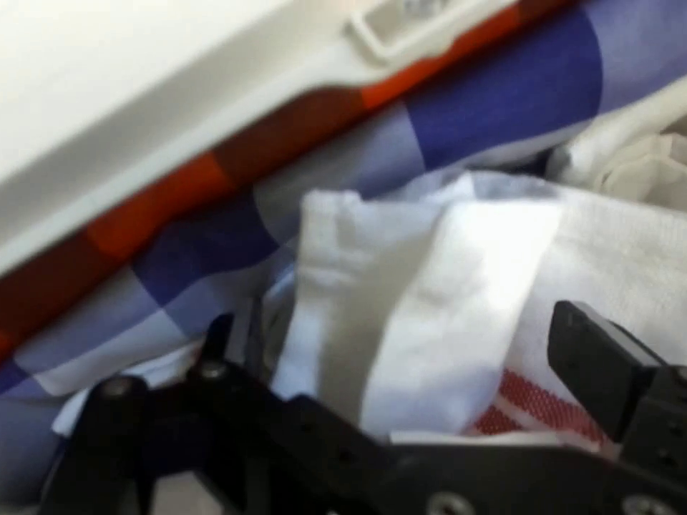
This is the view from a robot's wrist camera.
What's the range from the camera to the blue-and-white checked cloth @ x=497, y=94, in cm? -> 13.6 cm
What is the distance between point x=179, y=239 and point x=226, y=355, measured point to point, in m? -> 0.040 m
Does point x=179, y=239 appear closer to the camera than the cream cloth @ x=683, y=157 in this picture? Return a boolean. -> True
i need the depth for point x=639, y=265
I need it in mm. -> 160 mm
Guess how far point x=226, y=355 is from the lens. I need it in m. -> 0.124 m
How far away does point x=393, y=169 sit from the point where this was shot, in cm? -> 14.2 cm
